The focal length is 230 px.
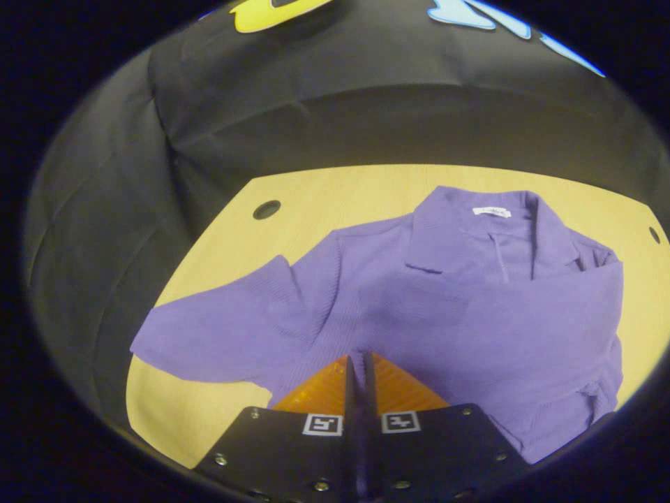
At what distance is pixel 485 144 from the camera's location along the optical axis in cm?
29.3

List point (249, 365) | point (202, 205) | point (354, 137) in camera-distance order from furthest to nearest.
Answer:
point (202, 205), point (354, 137), point (249, 365)

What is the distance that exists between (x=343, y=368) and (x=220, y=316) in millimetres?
180

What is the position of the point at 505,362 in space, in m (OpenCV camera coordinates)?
(0.134, 0.102, 0.119)

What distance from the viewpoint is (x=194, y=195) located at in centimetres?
61.8

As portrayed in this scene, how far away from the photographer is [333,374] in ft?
0.365

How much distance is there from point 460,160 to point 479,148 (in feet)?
0.162

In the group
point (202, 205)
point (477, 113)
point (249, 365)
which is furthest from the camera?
point (202, 205)

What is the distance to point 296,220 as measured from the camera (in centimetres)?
33.6

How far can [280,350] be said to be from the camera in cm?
18.7

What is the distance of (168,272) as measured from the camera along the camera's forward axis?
0.844 m

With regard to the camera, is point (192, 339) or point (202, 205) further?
point (202, 205)

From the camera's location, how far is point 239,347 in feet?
0.644

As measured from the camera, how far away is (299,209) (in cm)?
35.6

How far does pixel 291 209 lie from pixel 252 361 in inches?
10.50

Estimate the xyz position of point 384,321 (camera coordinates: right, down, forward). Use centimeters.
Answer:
(4.2, 6.8, 18.1)

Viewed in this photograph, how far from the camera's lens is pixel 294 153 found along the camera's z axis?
1.492ft

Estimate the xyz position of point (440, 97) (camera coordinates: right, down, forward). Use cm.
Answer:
(16.2, -29.3, 25.6)

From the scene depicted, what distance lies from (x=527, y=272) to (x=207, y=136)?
72.5cm

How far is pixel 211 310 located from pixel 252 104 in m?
0.474

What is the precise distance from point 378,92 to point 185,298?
0.475 meters

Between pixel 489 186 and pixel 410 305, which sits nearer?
pixel 410 305

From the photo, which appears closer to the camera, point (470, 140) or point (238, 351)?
point (238, 351)
